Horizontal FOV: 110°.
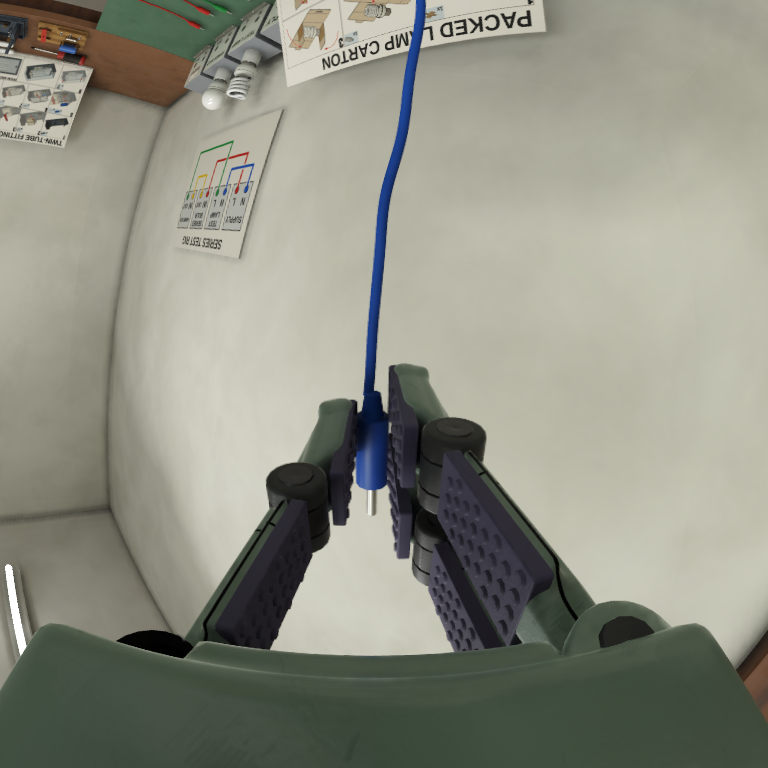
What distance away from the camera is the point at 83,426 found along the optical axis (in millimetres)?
1368

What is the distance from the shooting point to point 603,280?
302mm

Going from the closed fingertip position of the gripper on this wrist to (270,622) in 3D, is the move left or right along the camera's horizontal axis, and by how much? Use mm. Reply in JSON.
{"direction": "left", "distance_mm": 18}

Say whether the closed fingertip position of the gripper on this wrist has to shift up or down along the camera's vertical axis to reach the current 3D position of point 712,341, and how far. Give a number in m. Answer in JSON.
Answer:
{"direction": "up", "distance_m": 0.054}

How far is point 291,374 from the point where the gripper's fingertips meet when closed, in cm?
46.1

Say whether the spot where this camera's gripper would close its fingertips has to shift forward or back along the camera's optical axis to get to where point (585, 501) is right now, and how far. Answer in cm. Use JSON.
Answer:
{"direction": "forward", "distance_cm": 18.3}

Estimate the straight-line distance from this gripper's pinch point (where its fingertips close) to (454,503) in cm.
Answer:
5.7

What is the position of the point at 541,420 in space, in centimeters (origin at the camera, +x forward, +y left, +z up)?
(34.1, -14.2, -3.3)

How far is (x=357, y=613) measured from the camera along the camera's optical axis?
491mm

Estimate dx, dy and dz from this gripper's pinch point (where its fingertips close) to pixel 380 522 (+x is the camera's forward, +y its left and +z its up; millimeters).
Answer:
(335, 1, -148)

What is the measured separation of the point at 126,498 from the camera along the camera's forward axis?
129.2 cm

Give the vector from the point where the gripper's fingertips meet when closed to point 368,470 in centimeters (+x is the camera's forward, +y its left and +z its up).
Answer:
(1.1, 0.2, -1.1)

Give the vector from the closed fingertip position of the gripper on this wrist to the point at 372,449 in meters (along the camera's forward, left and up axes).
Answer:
(0.008, 0.000, -0.003)

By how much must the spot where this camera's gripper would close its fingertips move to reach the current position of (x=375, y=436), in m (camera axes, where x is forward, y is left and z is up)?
(0.006, -0.001, 0.002)

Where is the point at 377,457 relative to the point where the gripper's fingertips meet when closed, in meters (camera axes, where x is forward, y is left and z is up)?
(0.009, -0.001, -0.006)

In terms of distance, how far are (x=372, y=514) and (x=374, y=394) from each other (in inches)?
2.00

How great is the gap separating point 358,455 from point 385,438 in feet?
0.039

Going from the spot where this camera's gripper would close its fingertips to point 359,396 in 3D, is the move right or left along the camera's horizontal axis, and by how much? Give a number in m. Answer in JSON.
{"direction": "left", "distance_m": 0.026}

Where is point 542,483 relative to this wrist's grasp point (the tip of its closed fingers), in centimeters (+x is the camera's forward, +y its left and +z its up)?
(21.0, -14.9, -7.2)
